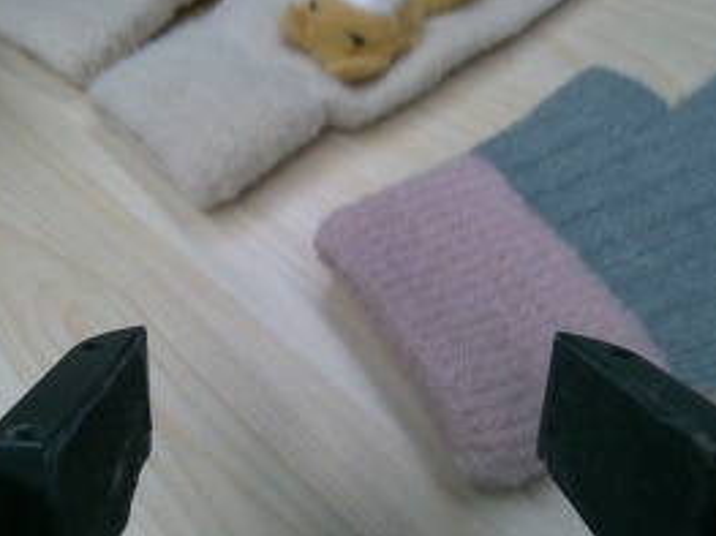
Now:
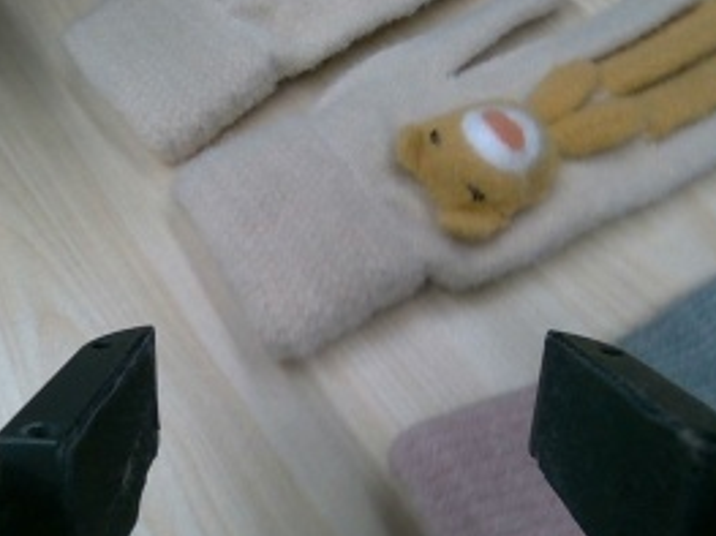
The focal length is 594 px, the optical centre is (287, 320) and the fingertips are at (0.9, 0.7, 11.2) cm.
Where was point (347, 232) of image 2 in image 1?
[250, 88]
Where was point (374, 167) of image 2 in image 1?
[267, 44]
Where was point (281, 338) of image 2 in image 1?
[205, 180]
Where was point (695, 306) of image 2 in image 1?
[561, 97]
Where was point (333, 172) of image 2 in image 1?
[232, 54]
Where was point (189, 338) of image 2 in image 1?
[123, 216]
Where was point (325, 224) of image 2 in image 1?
[230, 87]
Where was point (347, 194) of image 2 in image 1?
[246, 65]
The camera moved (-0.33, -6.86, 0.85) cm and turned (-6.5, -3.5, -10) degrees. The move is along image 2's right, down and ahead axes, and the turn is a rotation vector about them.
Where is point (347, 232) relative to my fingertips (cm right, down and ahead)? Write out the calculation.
Match in image 1: (250, 88)
Lens distortion: small
Without the rotation = (250, 88) rotated by (6.5, 3.5, 10) degrees = (334, 7)
Parallax in y = 7 − 232 = -225 px
Pixels from centre = 7 − 320 = -313 px
Depth = (focal length × move down − pixels from centre × move ahead) / parallax = (594 × (-6.86) − (-313) × 0.85) / (-225) = (-4074.84 − (-266.05)) / (-225) = -3808.79 / (-225) = 16.9 cm
Right of the camera = (x − centre x) × depth / focal length = (347 − 287) × 16.9 / 594 = 1.7 cm
Down from the camera = (y − centre y) × depth / focal length = (232 − 320) × 16.9 / 594 = -2.5 cm
Offset = (right, down, depth) − fingertips = (1.7, -2.5, 16.9) − (0.9, 0.7, 11.2) = (0.8, -3.2, 5.7) cm
Between the fingers? no
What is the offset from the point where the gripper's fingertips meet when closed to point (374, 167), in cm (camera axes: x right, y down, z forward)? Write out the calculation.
Match in image 1: (267, 44)
Lens distortion: small
Without the rotation = (267, 44) rotated by (6.5, 3.5, 10) degrees = (361, -39)
Parallax in y = -39 − 167 = -206 px
Pixels from centre = -39 − 320 = -359 px
Depth = (focal length × move down − pixels from centre × move ahead) / parallax = (594 × (-6.86) − (-359) × 0.85) / (-206) = (-4074.84 − (-305.15)) / (-206) = -3769.69 / (-206) = 18.3 cm
Right of the camera = (x − centre x) × depth / focal length = (374 − 287) × 18.3 / 594 = 2.7 cm
Down from the camera = (y − centre y) × depth / focal length = (167 − 320) × 18.3 / 594 = -4.7 cm
Offset = (right, down, depth) − fingertips = (2.7, -4.7, 18.3) − (0.9, 0.7, 11.2) = (1.8, -5.4, 7.1) cm
Between the fingers? no
